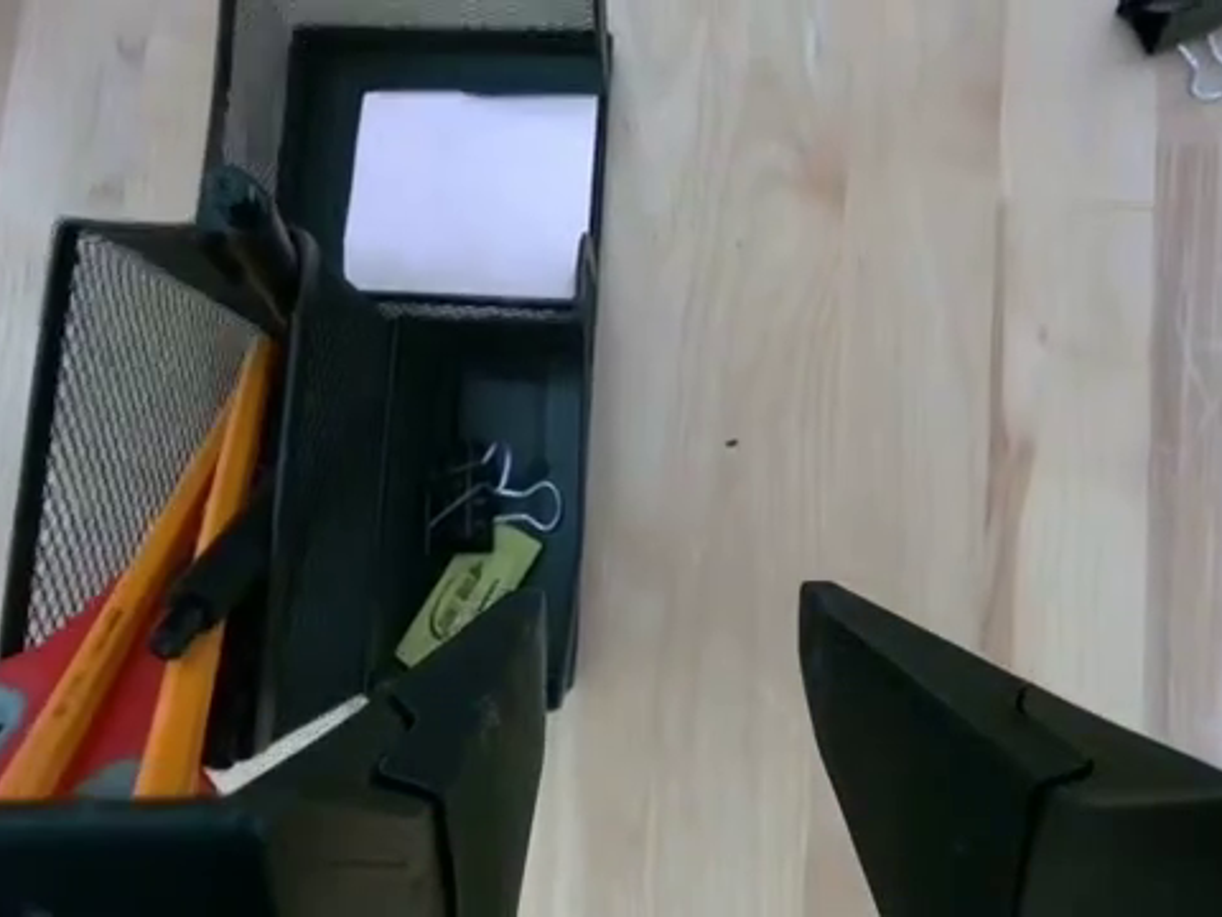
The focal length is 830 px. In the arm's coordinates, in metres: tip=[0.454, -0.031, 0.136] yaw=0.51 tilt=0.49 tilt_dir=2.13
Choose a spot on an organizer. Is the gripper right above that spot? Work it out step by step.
Organizer: at (426, 373)
Spot straight below the gripper: (638, 594)
Error right in the image ~ -0.061 m
Error up in the image ~ 0.064 m
Image right, in the arm's axes = (cos(yaw), sin(yaw)) = (cos(0.51), sin(0.51)) = (0.873, 0.488)
Image up, in the arm's axes = (-sin(yaw), cos(yaw)) = (-0.488, 0.873)
Move = error right * image right + error up * image up = -0.061 * (0.873, 0.488) + 0.064 * (-0.488, 0.873) = (-0.084, 0.026) m
Goal = tip + move = (0.454, -0.031) + (-0.084, 0.026) = (0.370, -0.005) m
Distance to move = sqrt((-0.084)**2 + 0.026**2) = 0.088 m
Lined up (within 0.02 m)? 0.088 >= 0.02, so no
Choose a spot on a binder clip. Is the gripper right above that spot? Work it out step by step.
Binder clip: at (1220, 80)
Spot straight below the gripper: (638, 594)
Error right in the image ~ 0.182 m
Error up in the image ~ 0.156 m
Image right, in the arm's axes = (cos(yaw), sin(yaw)) = (cos(0.51), sin(0.51)) = (0.873, 0.488)
Image up, in the arm's axes = (-sin(yaw), cos(yaw)) = (-0.488, 0.873)
Move = error right * image right + error up * image up = 0.182 * (0.873, 0.488) + 0.156 * (-0.488, 0.873) = (0.083, 0.225) m
Goal = tip + move = (0.454, -0.031) + (0.083, 0.225) = (0.537, 0.194) m
Distance to move = sqrt(0.083**2 + 0.225**2) = 0.240 m
Lined up (within 0.02 m)? 0.240 >= 0.02, so no
